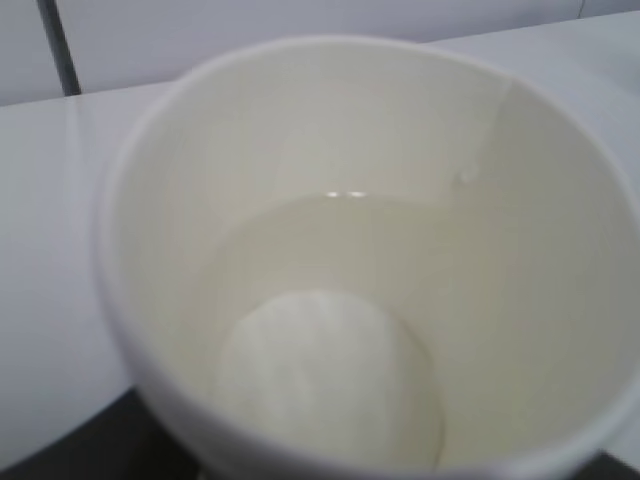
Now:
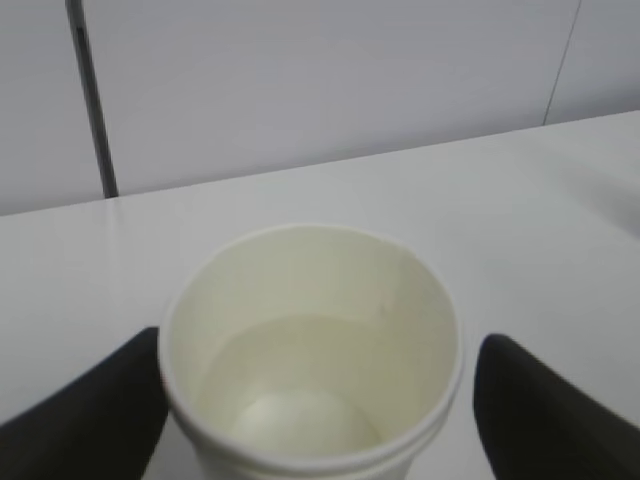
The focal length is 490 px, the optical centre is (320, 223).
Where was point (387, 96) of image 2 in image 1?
out of view
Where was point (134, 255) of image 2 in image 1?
[99, 157]
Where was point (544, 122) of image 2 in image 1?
[579, 15]
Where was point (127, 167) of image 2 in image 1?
[89, 58]
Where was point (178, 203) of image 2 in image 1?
[154, 101]
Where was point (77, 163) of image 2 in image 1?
[27, 51]
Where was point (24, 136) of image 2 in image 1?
out of view
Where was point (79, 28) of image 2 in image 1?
out of view
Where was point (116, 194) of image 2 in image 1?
[80, 93]
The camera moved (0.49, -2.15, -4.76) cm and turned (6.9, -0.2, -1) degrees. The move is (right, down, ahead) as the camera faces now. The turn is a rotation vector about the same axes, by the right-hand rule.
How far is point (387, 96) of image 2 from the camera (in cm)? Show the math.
Match in image 1: out of view, so can't triangulate
Depth: about 38.8 cm
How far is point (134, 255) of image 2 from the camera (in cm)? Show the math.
Match in image 1: (99, 157)
Lens distortion: small
Without the rotation = (99, 157) rotated by (-6.9, 0.2, 1) degrees = (104, 213)
Disparity in y = 213 - 255 = -42 px
Pixels from centre = 213 - 223 = -10 px
Depth = (focal length * move down - pixels from centre * move ahead) / disparity = (490 * (-2.15) - (-10) * (-4.76)) / (-42) = (-1053.5 - 47.6) / (-42) = -1101.1 / (-42) = 26.2 cm
